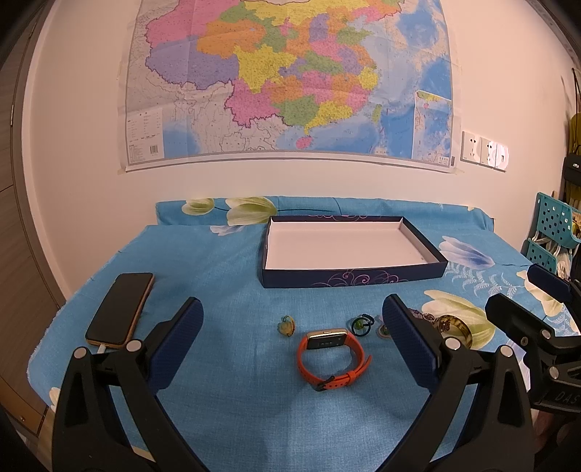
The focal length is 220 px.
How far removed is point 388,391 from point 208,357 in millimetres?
183

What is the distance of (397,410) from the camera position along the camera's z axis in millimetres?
137

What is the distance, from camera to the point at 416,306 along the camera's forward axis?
0.258 meters

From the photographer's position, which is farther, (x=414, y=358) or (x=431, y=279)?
(x=431, y=279)

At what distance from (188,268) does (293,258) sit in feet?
0.569

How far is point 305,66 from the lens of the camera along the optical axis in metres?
0.397

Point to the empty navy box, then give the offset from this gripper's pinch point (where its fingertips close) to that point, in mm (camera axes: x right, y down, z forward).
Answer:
[349,277], offset (79, 26, 168)

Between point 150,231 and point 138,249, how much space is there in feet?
0.287

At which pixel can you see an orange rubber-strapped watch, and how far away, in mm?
[331,353], 205 mm

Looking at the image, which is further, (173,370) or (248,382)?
(248,382)

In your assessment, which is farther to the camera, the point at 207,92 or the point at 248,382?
the point at 207,92

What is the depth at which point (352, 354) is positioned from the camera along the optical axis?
0.203 meters

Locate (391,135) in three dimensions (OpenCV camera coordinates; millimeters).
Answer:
(243, -240, 467)

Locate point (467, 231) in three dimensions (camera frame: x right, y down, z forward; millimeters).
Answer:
(476, -7, 469)

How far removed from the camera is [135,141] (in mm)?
460

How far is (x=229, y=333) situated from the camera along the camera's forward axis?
227 mm

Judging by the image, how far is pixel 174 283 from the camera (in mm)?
294

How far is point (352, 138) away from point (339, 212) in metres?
0.180

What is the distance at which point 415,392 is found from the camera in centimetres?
15.0
